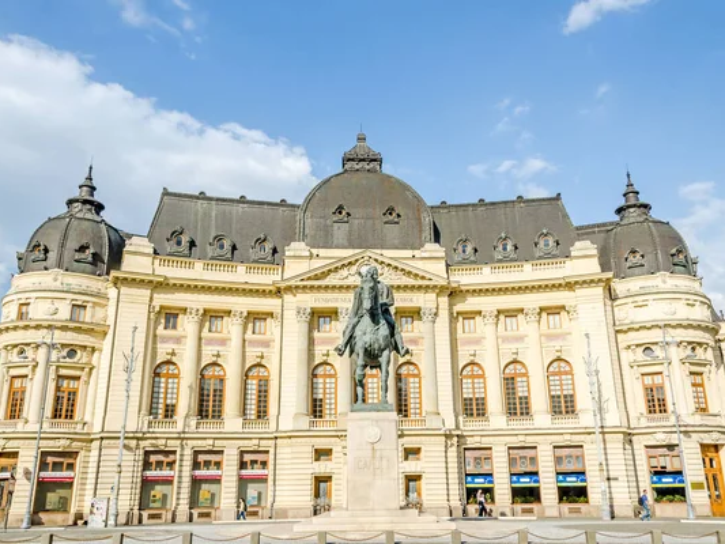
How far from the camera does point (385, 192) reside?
54.8m

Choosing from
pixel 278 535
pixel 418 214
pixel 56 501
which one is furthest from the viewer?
pixel 418 214

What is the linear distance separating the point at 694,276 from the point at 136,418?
143 feet

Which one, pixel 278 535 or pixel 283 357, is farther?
pixel 283 357

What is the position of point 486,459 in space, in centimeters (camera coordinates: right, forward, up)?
(897, 4715, -1354)

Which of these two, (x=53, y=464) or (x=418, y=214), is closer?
(x=53, y=464)

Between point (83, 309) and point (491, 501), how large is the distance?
32627 mm

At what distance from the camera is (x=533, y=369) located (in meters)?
48.8

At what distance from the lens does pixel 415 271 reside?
4901 cm

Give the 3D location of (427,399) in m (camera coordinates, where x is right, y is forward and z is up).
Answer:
(4.74, 47.31, -9.23)

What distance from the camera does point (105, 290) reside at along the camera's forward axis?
4934 centimetres

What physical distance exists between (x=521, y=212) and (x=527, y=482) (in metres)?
22.3

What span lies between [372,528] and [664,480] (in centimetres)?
3239

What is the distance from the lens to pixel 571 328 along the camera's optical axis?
49349mm

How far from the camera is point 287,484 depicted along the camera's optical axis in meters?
45.2

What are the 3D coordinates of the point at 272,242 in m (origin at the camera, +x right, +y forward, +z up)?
(-7.40, 54.00, 2.41)

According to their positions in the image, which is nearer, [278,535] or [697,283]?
[278,535]

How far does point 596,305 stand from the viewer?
48730 mm

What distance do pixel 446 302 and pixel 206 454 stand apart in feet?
68.2

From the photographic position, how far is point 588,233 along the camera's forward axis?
56.3 metres

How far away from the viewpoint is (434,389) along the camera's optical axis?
47.5m

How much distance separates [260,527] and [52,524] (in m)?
21.4

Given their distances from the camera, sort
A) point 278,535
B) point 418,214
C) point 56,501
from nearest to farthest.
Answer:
point 278,535 → point 56,501 → point 418,214
